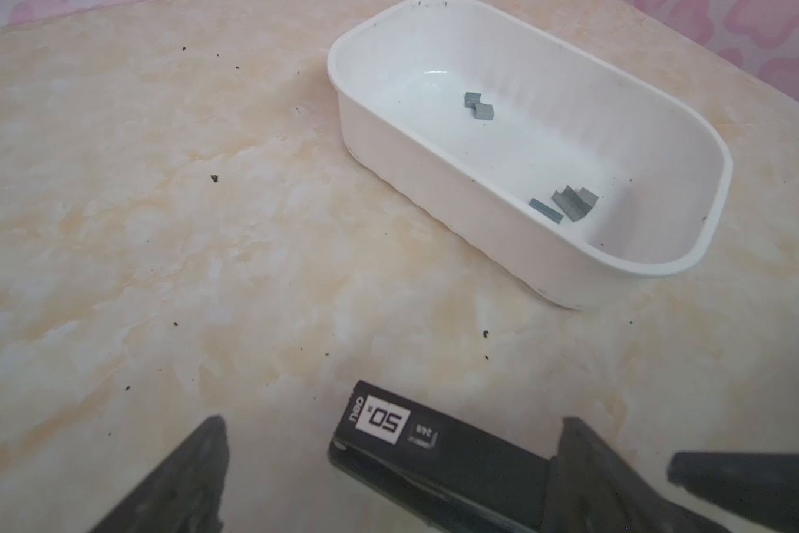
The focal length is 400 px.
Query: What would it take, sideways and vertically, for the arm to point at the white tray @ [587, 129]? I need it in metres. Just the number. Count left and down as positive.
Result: [-0.159, -0.003]
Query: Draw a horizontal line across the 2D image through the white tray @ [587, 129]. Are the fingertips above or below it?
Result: below
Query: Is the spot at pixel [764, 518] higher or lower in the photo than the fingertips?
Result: lower
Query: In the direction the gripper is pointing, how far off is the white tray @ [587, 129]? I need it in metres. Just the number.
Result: 0.243
